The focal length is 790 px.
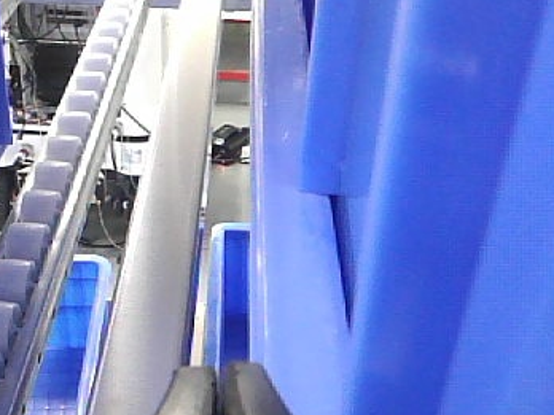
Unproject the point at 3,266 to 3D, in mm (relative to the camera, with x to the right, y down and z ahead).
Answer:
(-149, 32, 421)

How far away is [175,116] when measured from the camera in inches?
21.75

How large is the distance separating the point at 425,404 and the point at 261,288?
0.232 feet

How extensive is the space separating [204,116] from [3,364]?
245 millimetres

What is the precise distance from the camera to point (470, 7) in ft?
0.305

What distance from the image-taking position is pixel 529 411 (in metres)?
0.097

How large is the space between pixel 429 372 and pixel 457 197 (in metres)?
0.029

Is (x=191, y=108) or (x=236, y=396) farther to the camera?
(x=191, y=108)

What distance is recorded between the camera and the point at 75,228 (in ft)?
1.611

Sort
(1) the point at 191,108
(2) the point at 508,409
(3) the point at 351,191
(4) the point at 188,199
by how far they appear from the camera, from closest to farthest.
1. (2) the point at 508,409
2. (3) the point at 351,191
3. (4) the point at 188,199
4. (1) the point at 191,108

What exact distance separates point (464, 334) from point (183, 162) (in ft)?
1.321

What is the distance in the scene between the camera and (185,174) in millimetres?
493

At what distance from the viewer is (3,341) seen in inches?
14.90

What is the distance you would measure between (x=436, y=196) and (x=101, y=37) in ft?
2.182

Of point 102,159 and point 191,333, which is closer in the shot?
point 191,333

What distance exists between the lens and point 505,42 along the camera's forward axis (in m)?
0.095

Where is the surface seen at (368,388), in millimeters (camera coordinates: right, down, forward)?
(14, 27, 120)

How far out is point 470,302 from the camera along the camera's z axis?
109mm

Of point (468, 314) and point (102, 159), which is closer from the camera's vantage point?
point (468, 314)

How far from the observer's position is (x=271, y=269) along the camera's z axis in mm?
180

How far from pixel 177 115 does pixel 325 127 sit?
36.9 cm

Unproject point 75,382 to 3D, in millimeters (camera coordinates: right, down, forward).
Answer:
(-259, 226, 999)

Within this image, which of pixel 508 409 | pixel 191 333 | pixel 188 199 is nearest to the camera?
pixel 508 409
